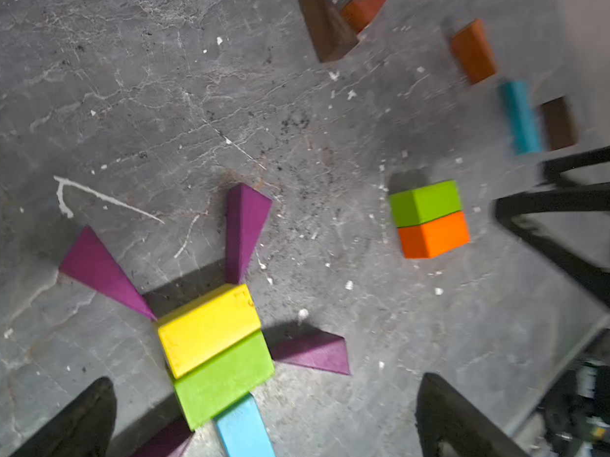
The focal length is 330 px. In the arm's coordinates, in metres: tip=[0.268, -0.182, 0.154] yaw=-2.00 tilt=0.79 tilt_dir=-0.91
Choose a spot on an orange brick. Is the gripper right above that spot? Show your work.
Orange brick: pixel (433, 241)
Spot straight below the gripper: (188, 341)
Offset right in the image ≈ 0.213 m
Offset up in the image ≈ 0.066 m
Image right, in the arm's axes = (cos(yaw), sin(yaw)) = (cos(-2.00), sin(-2.00)) = (-0.416, -0.909)
Image up, in the arm's axes = (-sin(yaw), cos(yaw)) = (0.909, -0.416)
Move = offset right × image right + offset up × image up = 0.213 × (-0.416, -0.909) + 0.066 × (0.909, -0.416) = (-0.029, -0.221) m
Goal = tip + move = (0.268, -0.182) + (-0.029, -0.221) = (0.239, -0.403) m
Distance to move = √((-0.029)² + (-0.221)²) = 0.223 m
Lined up (within 0.02 m)? 0.223 ≥ 0.02, so no
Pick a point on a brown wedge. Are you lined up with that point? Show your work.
Brown wedge: pixel (326, 23)
Spot straight below the gripper: (188, 341)
Offset right in the image ≈ 0.107 m
Offset up in the image ≈ 0.238 m
Image right, in the arm's axes = (cos(yaw), sin(yaw)) = (cos(-2.00), sin(-2.00)) = (-0.416, -0.909)
Image up, in the arm's axes = (-sin(yaw), cos(yaw)) = (0.909, -0.416)
Move = offset right × image right + offset up × image up = 0.107 × (-0.416, -0.909) + 0.238 × (0.909, -0.416) = (0.172, -0.196) m
Goal = tip + move = (0.268, -0.182) + (0.172, -0.196) = (0.440, -0.378) m
Distance to move = √(0.172² + (-0.196)²) = 0.261 m
Lined up (within 0.02 m)? 0.261 ≥ 0.02, so no
